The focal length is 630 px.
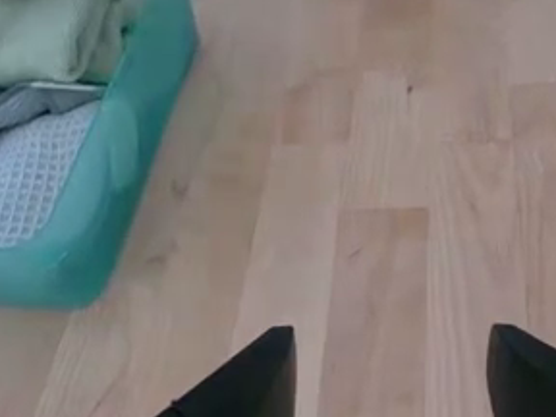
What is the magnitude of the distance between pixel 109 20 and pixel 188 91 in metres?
0.065

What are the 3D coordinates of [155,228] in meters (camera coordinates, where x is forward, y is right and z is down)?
(0.365, -0.069, 0.012)

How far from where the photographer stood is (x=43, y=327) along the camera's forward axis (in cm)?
34.1

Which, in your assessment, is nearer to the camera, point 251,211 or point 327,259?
point 327,259

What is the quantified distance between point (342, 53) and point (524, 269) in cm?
20.3

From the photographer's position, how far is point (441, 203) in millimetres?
326

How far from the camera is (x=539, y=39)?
386mm

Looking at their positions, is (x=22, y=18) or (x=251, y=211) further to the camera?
(x=22, y=18)

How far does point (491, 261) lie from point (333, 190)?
0.097 m

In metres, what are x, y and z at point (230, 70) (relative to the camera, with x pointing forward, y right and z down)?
(0.440, -0.031, -0.094)

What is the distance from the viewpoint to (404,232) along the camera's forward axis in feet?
1.051

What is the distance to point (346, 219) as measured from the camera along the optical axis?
335mm

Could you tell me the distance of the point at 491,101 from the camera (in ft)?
1.191

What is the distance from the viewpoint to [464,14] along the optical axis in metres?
0.418

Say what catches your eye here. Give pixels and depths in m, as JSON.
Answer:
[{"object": "teal tray", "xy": [130, 111], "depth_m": 0.369}]

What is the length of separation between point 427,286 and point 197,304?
0.118 metres

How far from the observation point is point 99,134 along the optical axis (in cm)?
33.9

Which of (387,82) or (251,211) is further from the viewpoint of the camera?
(387,82)
